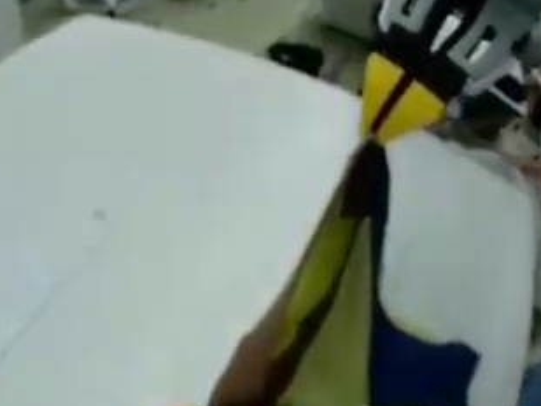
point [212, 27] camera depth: 255.8 centimetres
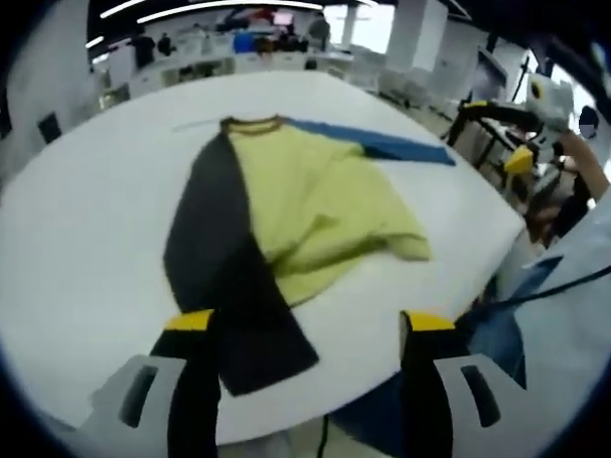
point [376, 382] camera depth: 15.5 centimetres
